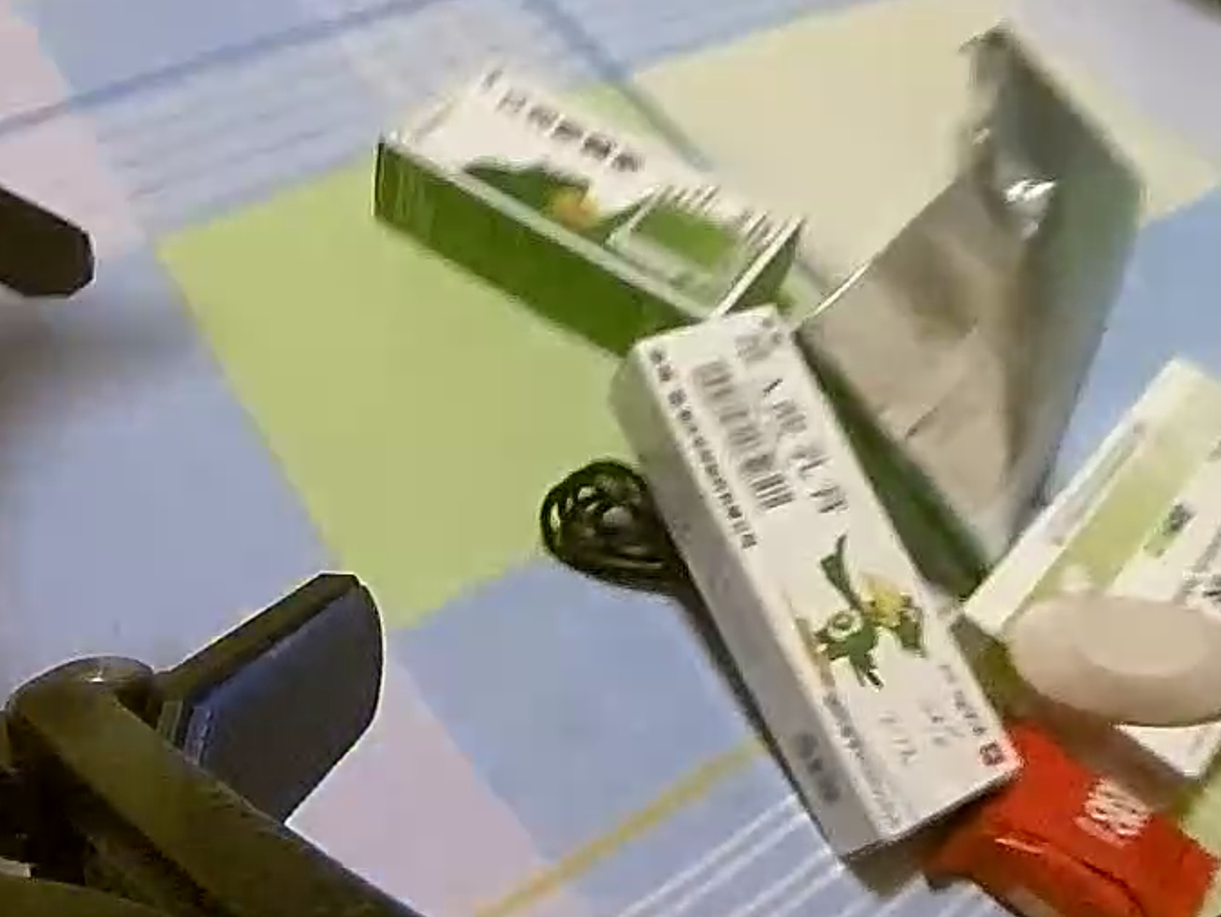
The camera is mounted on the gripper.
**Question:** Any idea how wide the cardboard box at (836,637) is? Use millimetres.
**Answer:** around 46 millimetres

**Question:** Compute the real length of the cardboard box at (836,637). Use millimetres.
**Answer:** around 124 millimetres

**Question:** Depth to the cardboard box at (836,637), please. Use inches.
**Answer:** around 11.3 inches

